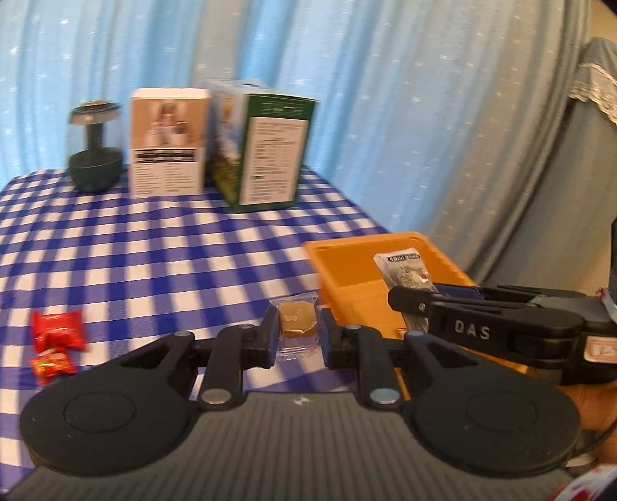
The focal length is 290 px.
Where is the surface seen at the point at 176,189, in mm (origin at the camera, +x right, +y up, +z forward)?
(-228, 99, 487)

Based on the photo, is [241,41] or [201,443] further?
[241,41]

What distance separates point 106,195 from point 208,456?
54.6cm

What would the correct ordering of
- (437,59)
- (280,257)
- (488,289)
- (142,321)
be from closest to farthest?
(488,289) → (142,321) → (280,257) → (437,59)

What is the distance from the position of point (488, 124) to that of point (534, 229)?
46.9 cm

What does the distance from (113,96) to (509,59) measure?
134.4 cm

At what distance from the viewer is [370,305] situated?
1.221 ft

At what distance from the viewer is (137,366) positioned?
0.236ft

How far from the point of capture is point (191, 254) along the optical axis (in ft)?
1.226

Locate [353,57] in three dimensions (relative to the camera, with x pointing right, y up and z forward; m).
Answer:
(0.150, 0.535, 0.696)

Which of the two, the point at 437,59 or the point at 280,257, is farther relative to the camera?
the point at 437,59

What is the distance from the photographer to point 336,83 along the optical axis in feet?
2.422

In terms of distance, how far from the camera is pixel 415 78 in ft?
2.321

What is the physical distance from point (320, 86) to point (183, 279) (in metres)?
0.604

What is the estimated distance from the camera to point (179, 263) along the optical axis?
1.162 ft

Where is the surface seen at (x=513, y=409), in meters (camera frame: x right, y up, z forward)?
(0.049, -0.038, 0.044)

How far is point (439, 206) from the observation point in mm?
1091

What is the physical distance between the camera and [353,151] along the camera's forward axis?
84.6 centimetres

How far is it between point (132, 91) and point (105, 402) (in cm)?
80.5

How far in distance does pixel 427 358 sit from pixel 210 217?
1.400 feet

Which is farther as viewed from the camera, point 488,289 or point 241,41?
point 241,41

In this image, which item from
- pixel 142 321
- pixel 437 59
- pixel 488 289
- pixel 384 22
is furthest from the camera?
pixel 437 59

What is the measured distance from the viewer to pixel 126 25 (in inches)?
18.16
